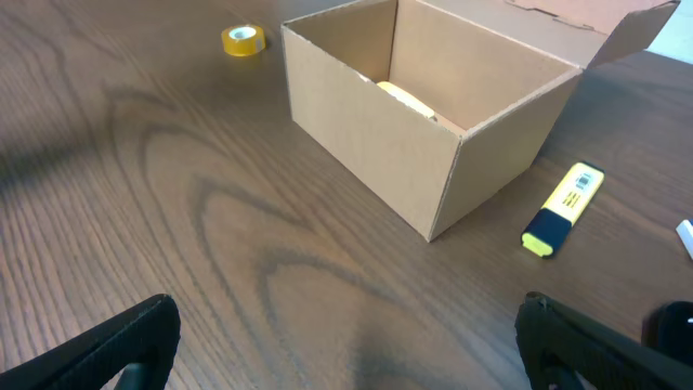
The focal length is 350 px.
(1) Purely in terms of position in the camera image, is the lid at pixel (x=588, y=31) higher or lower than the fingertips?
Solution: higher
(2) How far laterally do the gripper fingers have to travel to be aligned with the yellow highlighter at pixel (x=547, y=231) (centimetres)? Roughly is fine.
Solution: right by 15 centimetres
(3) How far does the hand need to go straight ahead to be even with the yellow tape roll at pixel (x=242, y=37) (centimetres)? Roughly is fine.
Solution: 42 centimetres
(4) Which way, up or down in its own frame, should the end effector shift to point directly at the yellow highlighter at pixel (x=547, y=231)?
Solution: down
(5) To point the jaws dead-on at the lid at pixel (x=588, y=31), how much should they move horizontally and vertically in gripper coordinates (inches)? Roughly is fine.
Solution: right by 8 inches; up by 3 inches
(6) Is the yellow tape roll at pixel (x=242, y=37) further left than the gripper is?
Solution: yes
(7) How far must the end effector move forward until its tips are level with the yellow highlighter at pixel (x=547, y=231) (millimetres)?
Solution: 149 millimetres
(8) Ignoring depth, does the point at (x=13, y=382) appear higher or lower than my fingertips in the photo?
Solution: lower
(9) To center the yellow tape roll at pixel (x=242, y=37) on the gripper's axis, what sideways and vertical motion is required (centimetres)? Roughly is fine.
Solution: left by 13 centimetres; up by 7 centimetres
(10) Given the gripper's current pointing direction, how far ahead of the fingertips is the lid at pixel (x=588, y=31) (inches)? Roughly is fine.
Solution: 10 inches
